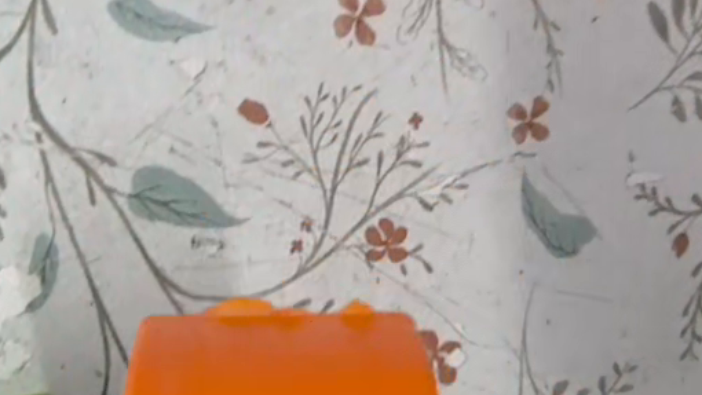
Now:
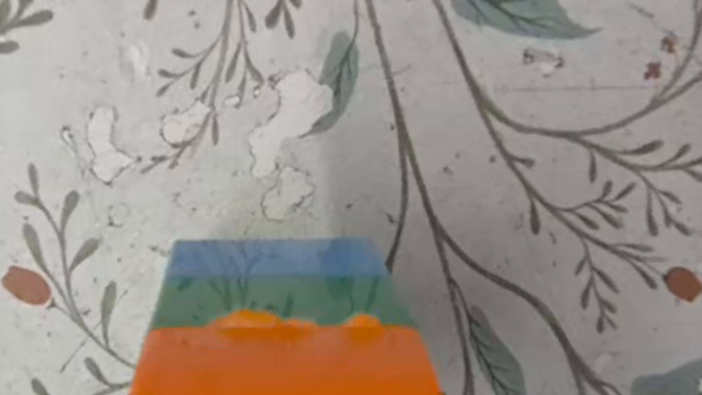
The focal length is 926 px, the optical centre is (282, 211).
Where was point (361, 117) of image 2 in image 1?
[65, 298]
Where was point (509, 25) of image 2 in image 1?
[177, 220]
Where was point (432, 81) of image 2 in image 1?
[120, 266]
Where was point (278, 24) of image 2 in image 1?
out of view
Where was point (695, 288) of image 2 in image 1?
out of view
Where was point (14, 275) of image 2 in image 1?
out of view
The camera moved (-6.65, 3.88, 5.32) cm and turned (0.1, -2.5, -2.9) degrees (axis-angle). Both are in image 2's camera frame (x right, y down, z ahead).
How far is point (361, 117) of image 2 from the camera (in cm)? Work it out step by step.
In image 1: (65, 298)
Lens distortion: small
With the camera's turn undone = (65, 298) rotated by (-0.1, 2.5, 2.9) degrees = (103, 289)
Disparity in x = 103 - 361 = -258 px
Pixels from centre = 103 - 282 = -179 px
Depth = (focal length × move right - pixels from centre × move ahead) / disparity = (926 × (-6.65) - (-179) × 5.32) / (-258) = (-6157.9 - (-952.28)) / (-258) = -5205.62 / (-258) = 20.2 cm
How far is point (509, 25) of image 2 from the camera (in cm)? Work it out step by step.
In image 1: (177, 220)
Lens distortion: small, but non-square pixels can throw off triangulation
Depth ≈ 19.8 cm
